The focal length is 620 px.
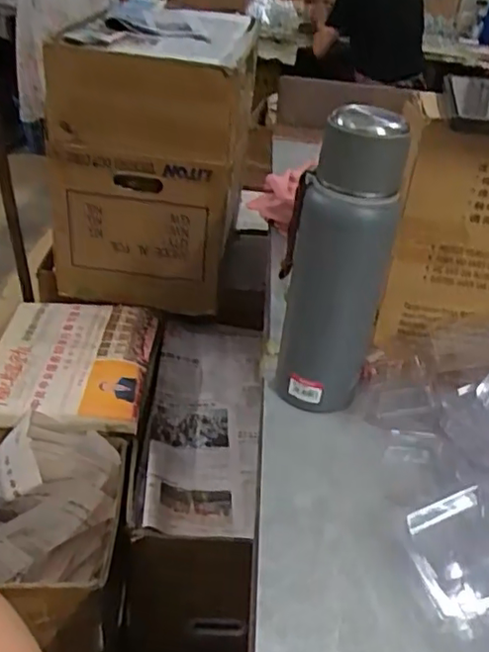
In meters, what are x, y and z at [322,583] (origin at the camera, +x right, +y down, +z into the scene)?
(0.057, 0.190, 0.448)

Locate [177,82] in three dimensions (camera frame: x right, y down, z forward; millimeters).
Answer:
(-116, -422, 1091)

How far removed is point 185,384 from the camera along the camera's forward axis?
1225 millimetres

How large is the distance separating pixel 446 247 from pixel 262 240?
111.5 centimetres

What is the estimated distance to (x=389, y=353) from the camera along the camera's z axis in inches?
26.45

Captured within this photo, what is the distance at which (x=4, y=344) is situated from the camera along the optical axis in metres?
1.143

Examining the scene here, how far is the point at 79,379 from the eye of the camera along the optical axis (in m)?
1.066

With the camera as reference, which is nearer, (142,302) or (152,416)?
(152,416)

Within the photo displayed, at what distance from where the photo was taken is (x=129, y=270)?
127.8 centimetres

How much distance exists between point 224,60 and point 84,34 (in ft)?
0.824

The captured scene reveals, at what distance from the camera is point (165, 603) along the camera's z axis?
0.987m

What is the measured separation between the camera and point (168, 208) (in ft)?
3.910

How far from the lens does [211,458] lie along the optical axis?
105.7 centimetres

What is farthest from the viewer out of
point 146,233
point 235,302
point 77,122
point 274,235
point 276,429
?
point 235,302

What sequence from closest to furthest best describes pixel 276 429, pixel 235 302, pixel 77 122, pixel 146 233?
pixel 276 429, pixel 77 122, pixel 146 233, pixel 235 302

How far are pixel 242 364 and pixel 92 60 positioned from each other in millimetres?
617

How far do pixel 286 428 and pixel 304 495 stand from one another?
84 mm

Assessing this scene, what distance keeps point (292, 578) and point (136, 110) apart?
2.994ft

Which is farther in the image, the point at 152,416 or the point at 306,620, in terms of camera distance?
the point at 152,416

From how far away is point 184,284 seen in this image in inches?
51.19

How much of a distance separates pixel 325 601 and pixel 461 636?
0.315ft

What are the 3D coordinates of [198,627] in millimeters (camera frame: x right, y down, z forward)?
(-77, 507, 1019)
